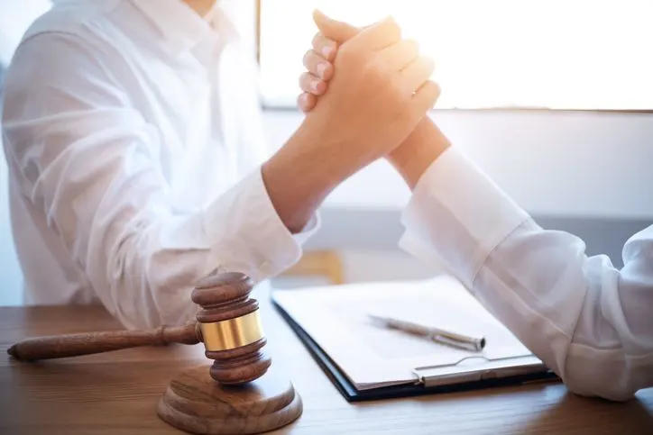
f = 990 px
> Can you estimate how wide the shirt cuff at column 457, row 217 actually is? (Unit: centimetres) Format: JSON
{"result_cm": 13.0}
> What is the maximum extent of the black clipboard? (Unit: centimetres) Format: JSON
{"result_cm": 27.6}
> Depth of the shirt cuff at column 457, row 217 from the viewer? (Unit: centimetres) Format: JSON
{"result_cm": 103.7}
> Give your best guess for how wide the wooden gavel is. (Unit: centimetres) Format: JSON
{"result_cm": 8.7}
